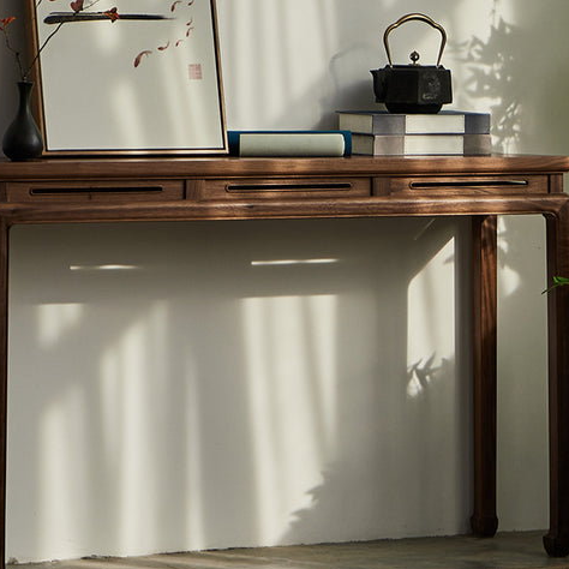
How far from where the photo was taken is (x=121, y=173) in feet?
20.1

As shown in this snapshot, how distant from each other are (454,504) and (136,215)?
1.85m

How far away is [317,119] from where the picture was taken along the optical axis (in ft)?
23.7

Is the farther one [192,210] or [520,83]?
[520,83]

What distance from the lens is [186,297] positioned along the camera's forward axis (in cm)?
706

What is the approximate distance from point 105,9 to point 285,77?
27.1 inches

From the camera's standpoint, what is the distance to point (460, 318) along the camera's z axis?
7.54 meters

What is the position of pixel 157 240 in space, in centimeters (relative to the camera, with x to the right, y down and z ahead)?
(-34, -12, 700)

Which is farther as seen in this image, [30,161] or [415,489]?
[415,489]

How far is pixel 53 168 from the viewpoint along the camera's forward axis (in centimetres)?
601

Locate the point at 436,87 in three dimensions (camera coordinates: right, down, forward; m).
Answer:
(0.41, -0.53, 6.98)

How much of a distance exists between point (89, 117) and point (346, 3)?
1003mm

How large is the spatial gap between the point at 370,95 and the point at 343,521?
122cm

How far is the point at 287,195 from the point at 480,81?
1258mm

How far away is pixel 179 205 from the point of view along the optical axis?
6197mm

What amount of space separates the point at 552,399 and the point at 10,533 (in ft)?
4.90

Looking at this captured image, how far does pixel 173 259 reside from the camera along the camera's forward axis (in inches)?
277

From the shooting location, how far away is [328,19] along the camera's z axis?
7.21 metres

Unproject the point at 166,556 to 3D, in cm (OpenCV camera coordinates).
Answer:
(-32, 74, 705)

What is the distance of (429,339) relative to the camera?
24.6 feet

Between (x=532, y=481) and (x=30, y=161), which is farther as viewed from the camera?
(x=532, y=481)
